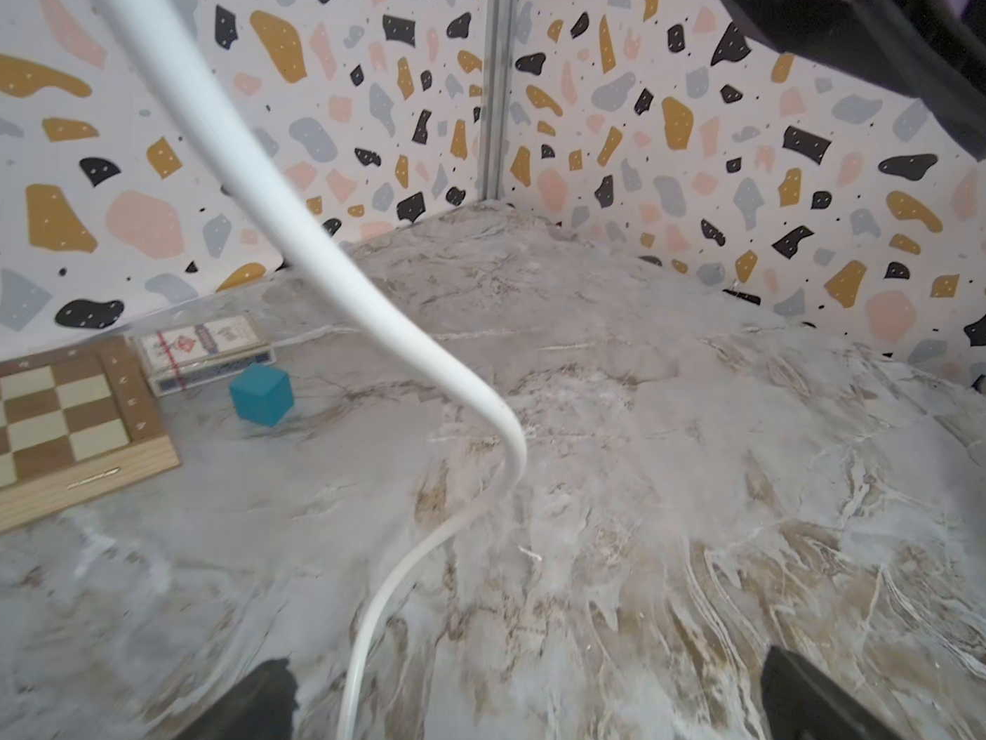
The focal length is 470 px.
(1) If the image were cropped to keep only x >= width / 2, would the small teal cube at x=260, y=390 be cut out?
Solution: Yes.
(2) Suppose someone pokes the small teal cube at x=260, y=390 so it slides right in the picture; does it go toward the centre or away from the centre of the frame?
Solution: Toward the centre.
